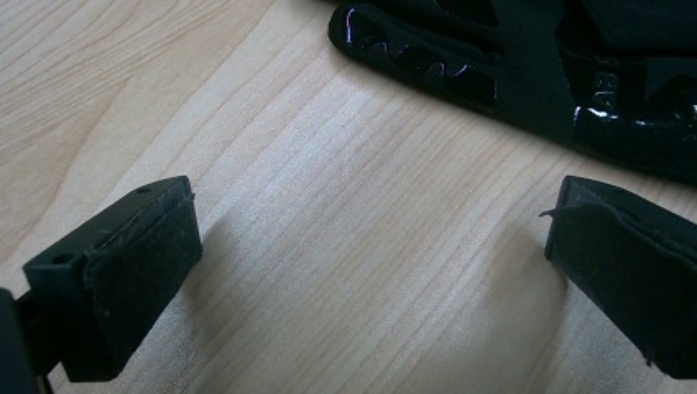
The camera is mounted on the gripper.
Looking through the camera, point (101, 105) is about 114 mm away.
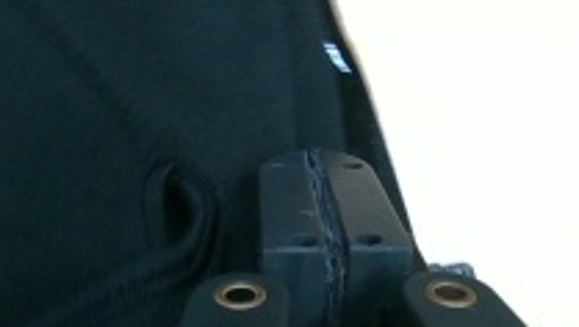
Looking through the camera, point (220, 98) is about 116 mm away.
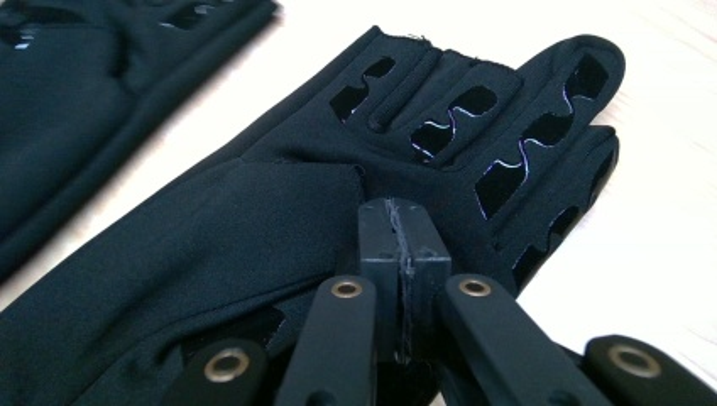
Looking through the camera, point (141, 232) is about 107 mm away.
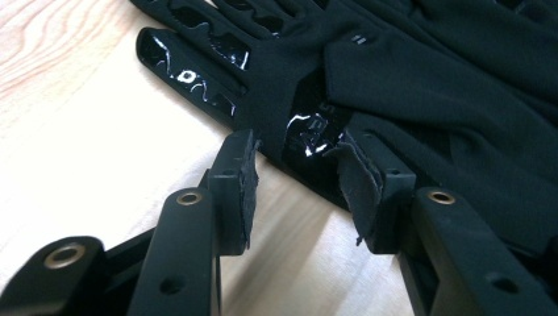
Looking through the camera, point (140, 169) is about 111 mm away.
